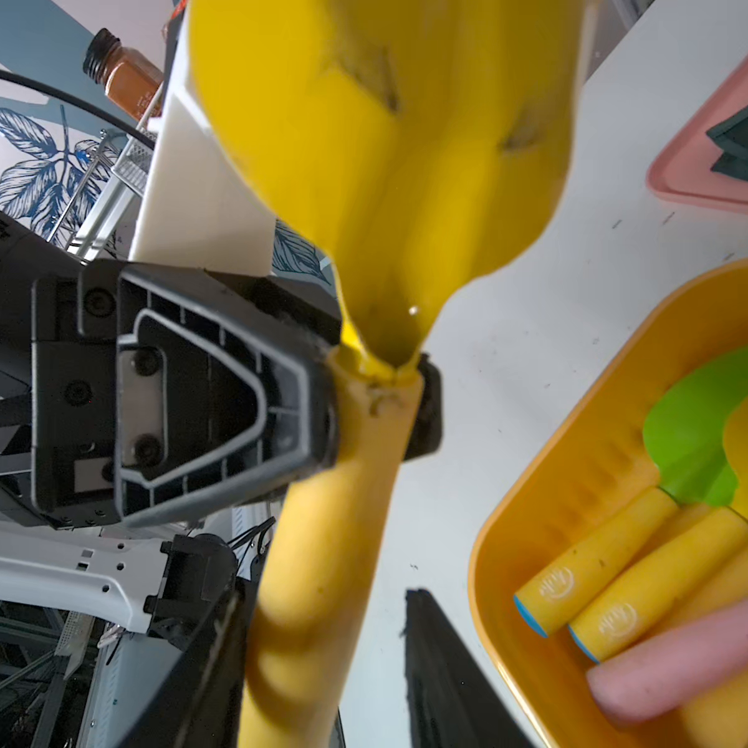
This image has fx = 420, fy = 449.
In the left-right direction, how far is the pink handle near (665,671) from the fingers (inches)? Digits only. Use signs: + is right.
Answer:
6.3
If the hand keeps moving straight where it points, how far until the fingertips are level with the pink handle (inches)? Digits only.
Answer:
2.2
In the camera on the hand, the pink handle is how much up or down from the gripper center line (inches)? Digits only. Positive means down.
Answer:
4.6
